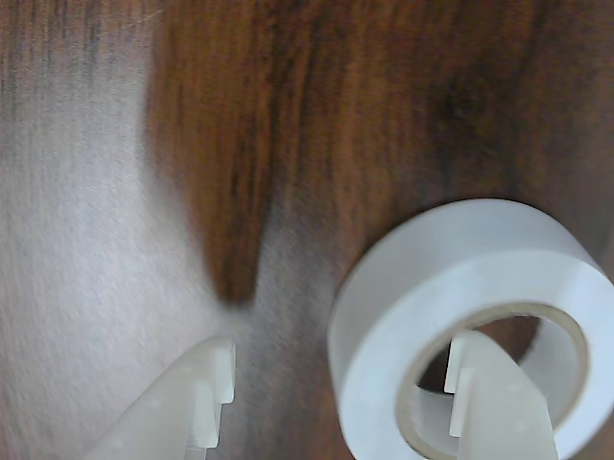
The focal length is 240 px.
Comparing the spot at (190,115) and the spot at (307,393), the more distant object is the spot at (307,393).
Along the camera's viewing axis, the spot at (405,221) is 106 mm out.
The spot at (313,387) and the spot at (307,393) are 5 mm apart.
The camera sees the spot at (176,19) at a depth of 78 mm.
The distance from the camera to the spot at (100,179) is 90 mm.
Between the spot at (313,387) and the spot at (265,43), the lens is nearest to the spot at (265,43).
